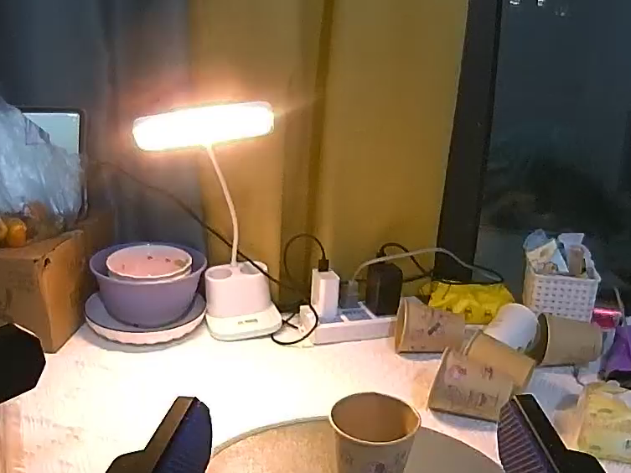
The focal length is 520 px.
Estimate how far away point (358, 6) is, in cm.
62.8
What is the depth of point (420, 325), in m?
0.652
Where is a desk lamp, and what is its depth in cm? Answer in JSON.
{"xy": [242, 309], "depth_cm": 70.5}
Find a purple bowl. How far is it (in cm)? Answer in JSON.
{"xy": [144, 304], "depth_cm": 62.8}
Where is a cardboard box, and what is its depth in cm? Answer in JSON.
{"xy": [37, 286], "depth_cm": 53.1}
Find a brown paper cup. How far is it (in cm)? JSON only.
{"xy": [372, 426], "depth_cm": 42.9}
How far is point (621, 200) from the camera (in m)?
0.977
